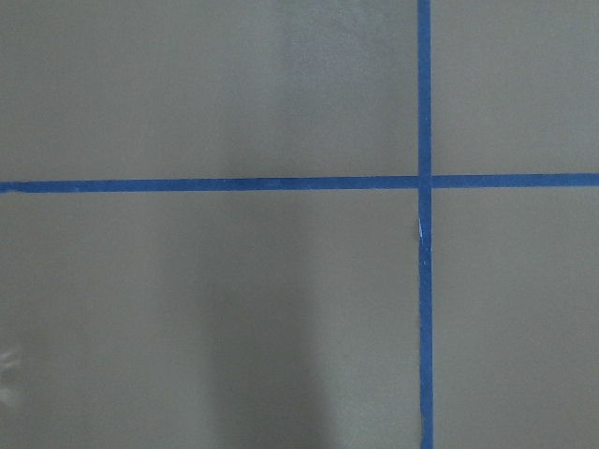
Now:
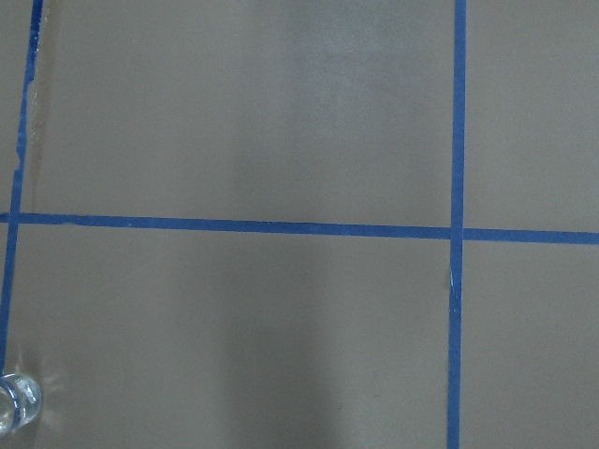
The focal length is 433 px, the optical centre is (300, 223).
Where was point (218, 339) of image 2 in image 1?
[177, 305]
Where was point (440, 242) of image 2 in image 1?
[407, 192]
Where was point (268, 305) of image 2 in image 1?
[228, 267]
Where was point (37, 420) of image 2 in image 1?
out of view
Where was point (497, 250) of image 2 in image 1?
[468, 197]
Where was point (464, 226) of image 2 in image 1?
[433, 174]
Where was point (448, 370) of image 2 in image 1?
[420, 326]
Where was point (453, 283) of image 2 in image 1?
[422, 235]
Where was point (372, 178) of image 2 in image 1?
[333, 126]
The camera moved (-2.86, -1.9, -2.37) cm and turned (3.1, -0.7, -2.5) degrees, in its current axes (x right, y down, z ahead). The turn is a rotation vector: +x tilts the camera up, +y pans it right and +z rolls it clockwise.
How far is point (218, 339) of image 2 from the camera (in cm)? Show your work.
In image 1: (177, 305)
Lens distortion: small
Corrected for the turn = (177, 305) rotated by (-3.1, 0.7, 2.5) degrees = (177, 324)
Parallax in x = 177 - 218 = -41 px
Pixels from centre = 177 - 300 = -123 px
Depth = (focal length * move right - pixels from centre * move ahead) / parallax = (433 * (-2.86) - (-123) * (-2.37)) / (-41) = (-1238.38 - 291.51) / (-41) = -1529.89 / (-41) = 37.3 cm
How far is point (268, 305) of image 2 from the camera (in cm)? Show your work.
In image 1: (228, 267)
Lens distortion: small
Corrected for the turn = (228, 267) rotated by (-3.1, 0.7, 2.5) degrees = (231, 288)
Parallax in x = 231 - 268 = -37 px
Pixels from centre = 231 - 300 = -69 px
Depth = (focal length * move right - pixels from centre * move ahead) / parallax = (433 * (-2.86) - (-69) * (-2.37)) / (-37) = (-1238.38 - 163.53) / (-37) = -1401.91 / (-37) = 37.9 cm
